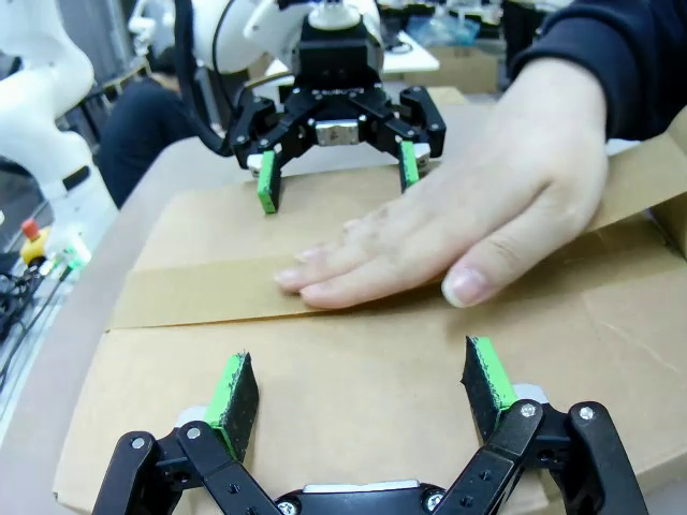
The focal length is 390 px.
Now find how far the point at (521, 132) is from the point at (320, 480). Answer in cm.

16.0 cm

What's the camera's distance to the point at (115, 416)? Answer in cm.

14.4 cm

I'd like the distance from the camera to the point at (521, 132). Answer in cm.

15.5 cm

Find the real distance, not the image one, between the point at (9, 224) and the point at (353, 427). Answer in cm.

364.8 cm

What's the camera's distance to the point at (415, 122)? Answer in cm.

27.3 cm

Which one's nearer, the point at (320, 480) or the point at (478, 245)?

the point at (320, 480)

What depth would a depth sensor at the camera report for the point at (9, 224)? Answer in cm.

240.5 cm

